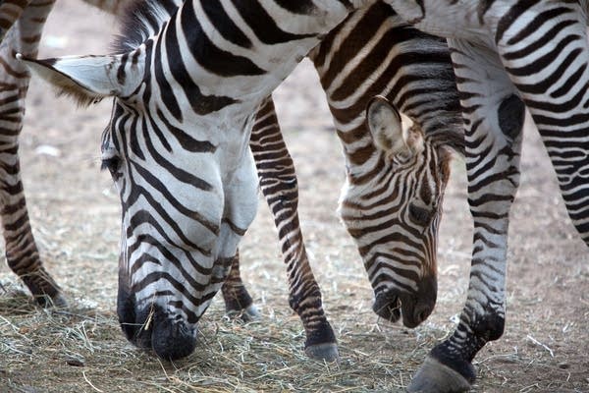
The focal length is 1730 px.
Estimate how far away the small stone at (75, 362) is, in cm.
1075.0
